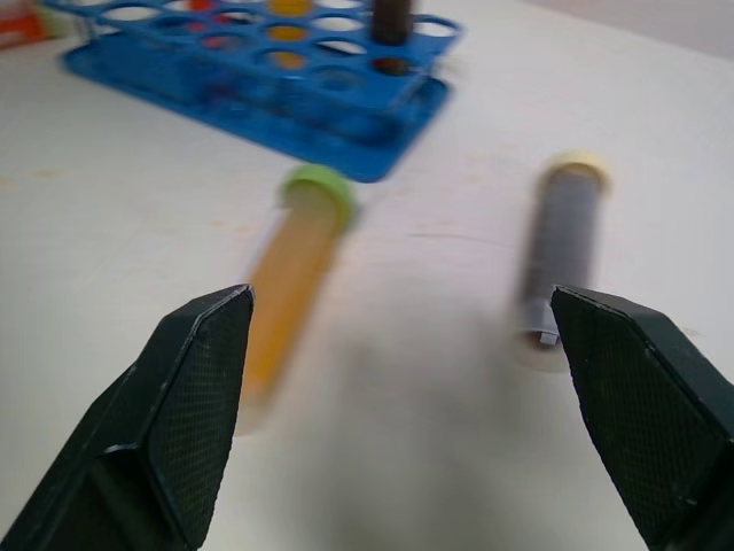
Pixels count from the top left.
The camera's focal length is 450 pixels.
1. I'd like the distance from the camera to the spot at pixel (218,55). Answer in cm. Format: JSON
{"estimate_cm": 24.1}
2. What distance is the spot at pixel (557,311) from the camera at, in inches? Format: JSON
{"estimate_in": 3.9}
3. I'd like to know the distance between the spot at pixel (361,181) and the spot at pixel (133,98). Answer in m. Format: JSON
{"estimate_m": 0.165}
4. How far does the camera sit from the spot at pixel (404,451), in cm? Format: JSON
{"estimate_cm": 14.7}
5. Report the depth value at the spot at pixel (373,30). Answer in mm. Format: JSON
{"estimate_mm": 264}
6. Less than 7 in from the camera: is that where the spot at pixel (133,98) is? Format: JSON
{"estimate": false}
